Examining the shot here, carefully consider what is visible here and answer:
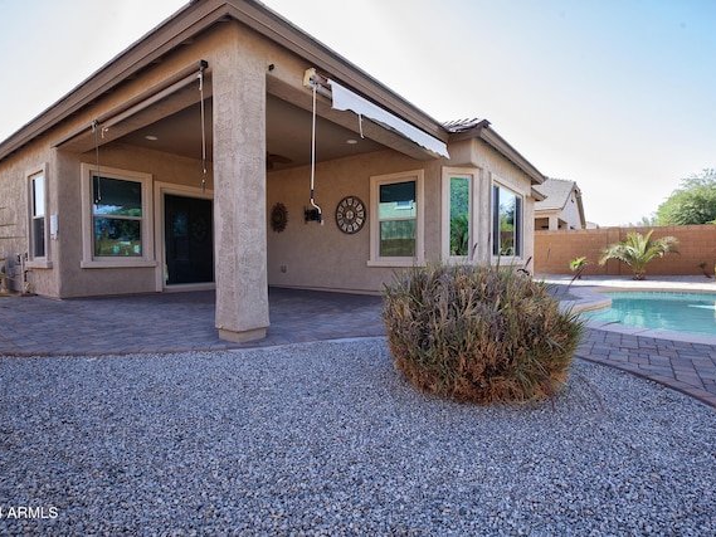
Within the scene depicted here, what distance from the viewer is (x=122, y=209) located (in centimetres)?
831

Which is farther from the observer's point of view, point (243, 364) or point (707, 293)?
point (707, 293)

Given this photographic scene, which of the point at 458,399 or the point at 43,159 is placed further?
the point at 43,159

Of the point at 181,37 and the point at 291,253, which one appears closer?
the point at 181,37

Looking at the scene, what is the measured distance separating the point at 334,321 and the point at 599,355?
3.32m

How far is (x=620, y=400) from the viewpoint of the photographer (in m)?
2.75

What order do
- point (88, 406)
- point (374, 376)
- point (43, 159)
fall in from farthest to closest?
point (43, 159) > point (374, 376) > point (88, 406)

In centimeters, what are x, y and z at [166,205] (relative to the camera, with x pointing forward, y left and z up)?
(908, 443, 146)

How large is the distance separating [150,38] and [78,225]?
4.68 metres

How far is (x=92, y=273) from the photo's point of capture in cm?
796

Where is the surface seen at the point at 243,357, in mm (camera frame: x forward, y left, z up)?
(3699, 1086, -852)

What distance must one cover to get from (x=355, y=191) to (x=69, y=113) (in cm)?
538

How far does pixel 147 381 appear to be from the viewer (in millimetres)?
3097

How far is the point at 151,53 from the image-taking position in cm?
474

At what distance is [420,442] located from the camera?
2.20 metres

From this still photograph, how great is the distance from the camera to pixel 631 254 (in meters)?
14.3

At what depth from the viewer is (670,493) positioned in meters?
1.70

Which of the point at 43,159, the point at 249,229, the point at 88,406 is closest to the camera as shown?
the point at 88,406

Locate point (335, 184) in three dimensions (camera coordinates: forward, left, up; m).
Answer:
(9.27, 0.53, 2.03)

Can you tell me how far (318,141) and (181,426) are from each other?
6603 mm

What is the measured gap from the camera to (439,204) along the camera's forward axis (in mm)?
7875

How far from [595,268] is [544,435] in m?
17.4

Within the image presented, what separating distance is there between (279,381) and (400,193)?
241 inches
